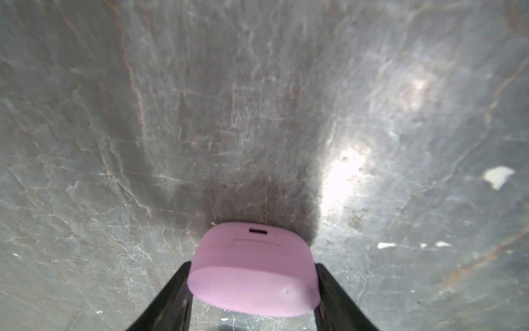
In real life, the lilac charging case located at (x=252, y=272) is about 54 mm long.
